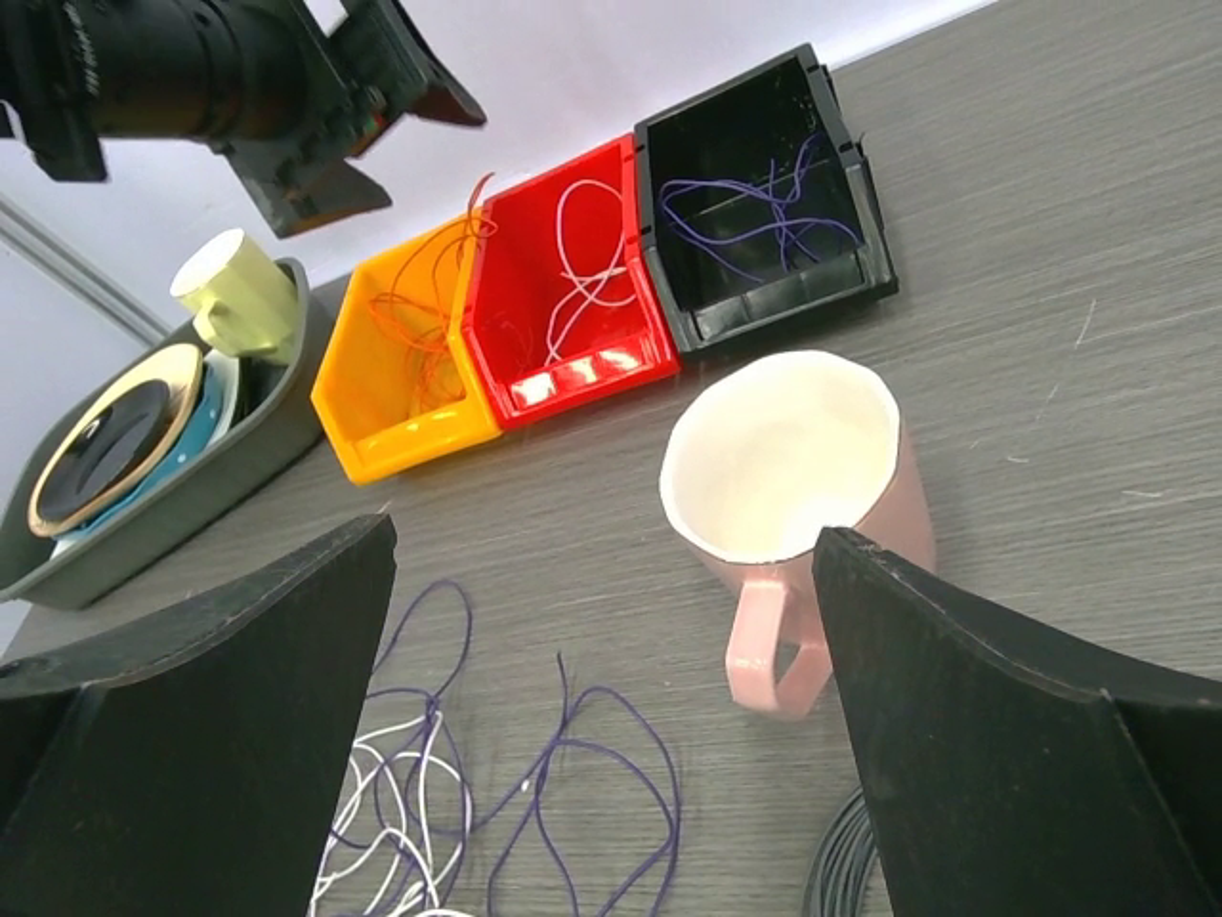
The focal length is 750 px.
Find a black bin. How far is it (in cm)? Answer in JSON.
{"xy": [766, 132], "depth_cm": 48.6}
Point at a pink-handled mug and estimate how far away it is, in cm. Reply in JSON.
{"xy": [791, 447], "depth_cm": 28.5}
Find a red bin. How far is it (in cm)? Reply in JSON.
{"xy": [566, 329], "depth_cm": 52.7}
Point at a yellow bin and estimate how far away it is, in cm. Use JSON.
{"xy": [401, 402], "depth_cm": 54.8}
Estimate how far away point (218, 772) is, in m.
0.086
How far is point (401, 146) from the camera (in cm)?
69.8
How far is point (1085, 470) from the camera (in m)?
0.309
